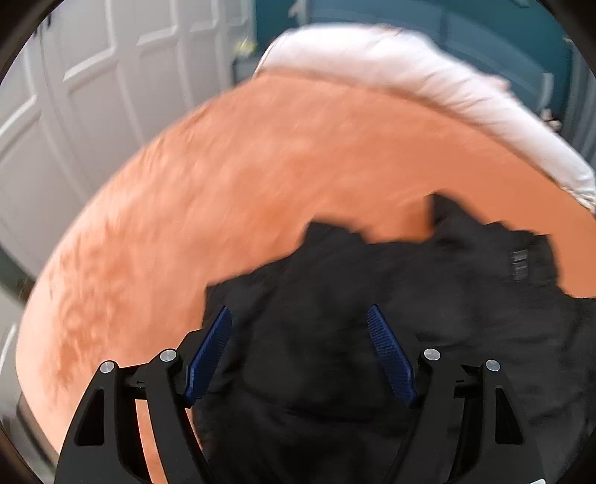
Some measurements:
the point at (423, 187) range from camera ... 30 cm
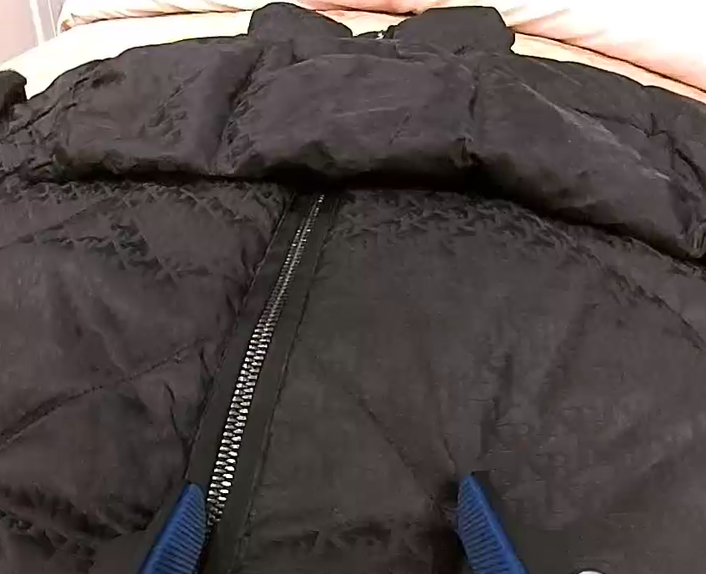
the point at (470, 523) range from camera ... 10 cm
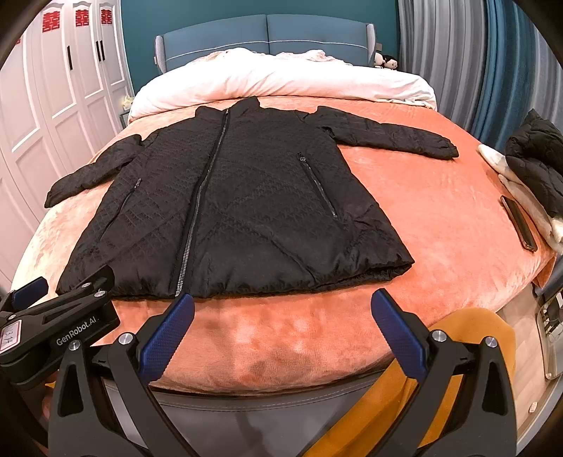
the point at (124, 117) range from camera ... 141 cm
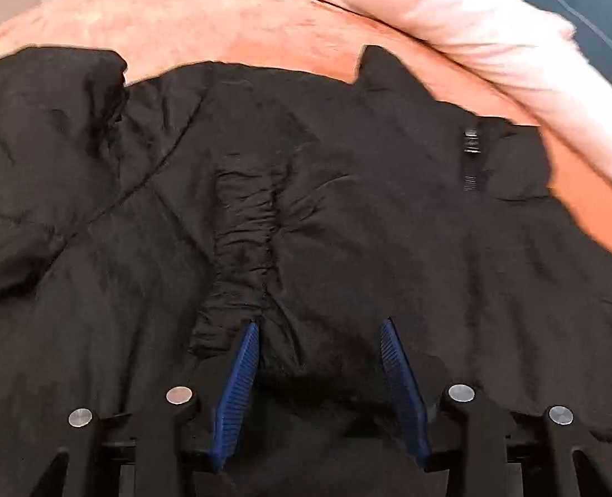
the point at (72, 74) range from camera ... 17 cm
